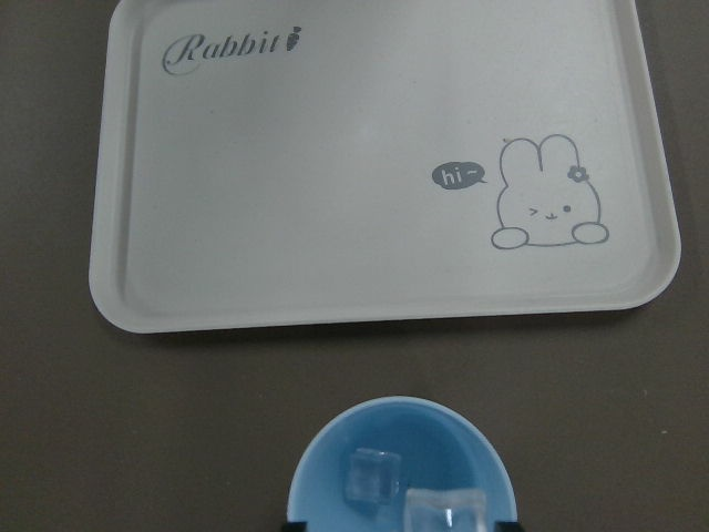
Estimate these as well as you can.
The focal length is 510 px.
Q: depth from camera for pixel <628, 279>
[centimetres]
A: 26 cm
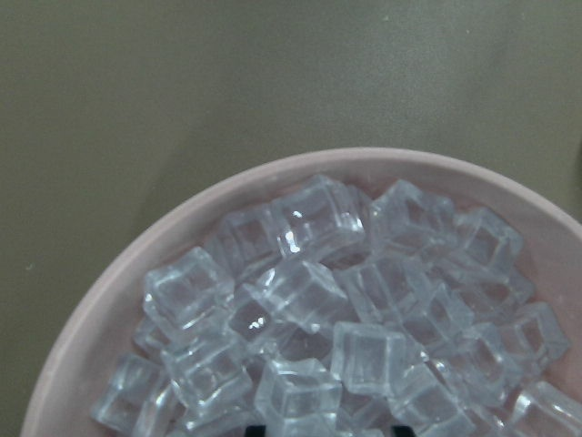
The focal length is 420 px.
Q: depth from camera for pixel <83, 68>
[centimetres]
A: 22 cm
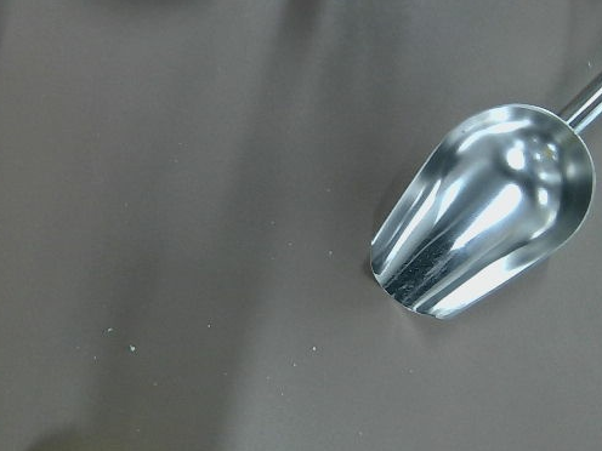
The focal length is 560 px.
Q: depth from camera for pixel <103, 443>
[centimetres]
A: 36 cm
